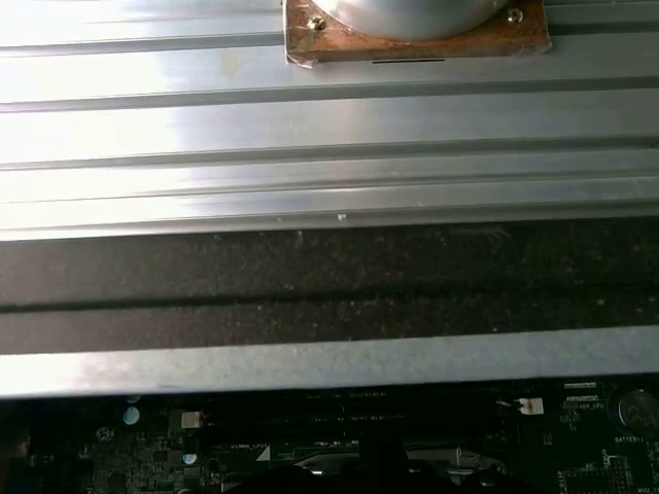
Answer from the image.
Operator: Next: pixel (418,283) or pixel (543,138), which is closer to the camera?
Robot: pixel (418,283)
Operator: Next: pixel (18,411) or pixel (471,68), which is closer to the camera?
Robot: pixel (18,411)
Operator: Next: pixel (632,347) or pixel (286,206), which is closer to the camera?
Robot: pixel (632,347)
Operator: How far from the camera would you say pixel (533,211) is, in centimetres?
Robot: 23.1
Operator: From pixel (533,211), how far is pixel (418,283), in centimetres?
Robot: 21.4
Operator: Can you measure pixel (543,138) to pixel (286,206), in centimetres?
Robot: 15.7
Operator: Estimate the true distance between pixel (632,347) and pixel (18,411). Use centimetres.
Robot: 21.0
